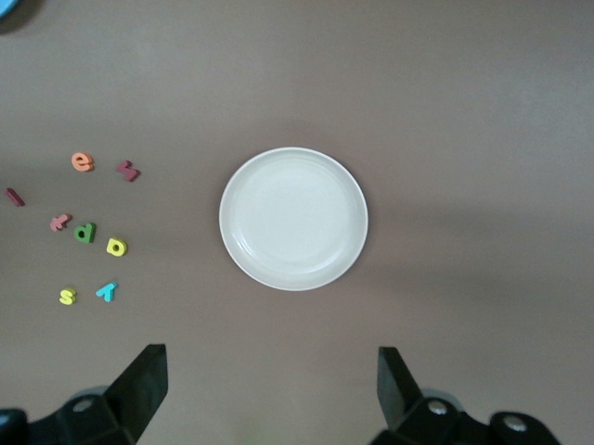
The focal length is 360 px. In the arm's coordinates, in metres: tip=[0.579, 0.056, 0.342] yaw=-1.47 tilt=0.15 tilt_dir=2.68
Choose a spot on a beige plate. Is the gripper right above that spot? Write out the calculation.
Beige plate: pixel (293, 220)
Where the gripper would land: (308, 208)
Gap right in the image ≈ -0.020 m
Gap up in the image ≈ -0.017 m
Image right, in the arm's axes = (cos(yaw), sin(yaw)) = (cos(-1.47), sin(-1.47)) = (0.101, -0.995)
Image up, in the arm's axes = (-sin(yaw), cos(yaw)) = (0.995, 0.101)
Move = gap right × image right + gap up × image up = -0.020 × (0.101, -0.995) + (-0.017) × (0.995, 0.101) = (-0.019, 0.018) m
New position = tip + move = (0.579, 0.056) + (-0.019, 0.018) = (0.560, 0.074) m
Length of the move = √((-0.019)² + 0.018²) = 0.026 m
Lined up (within 0.02 m)? 0.026 ≥ 0.02, so no
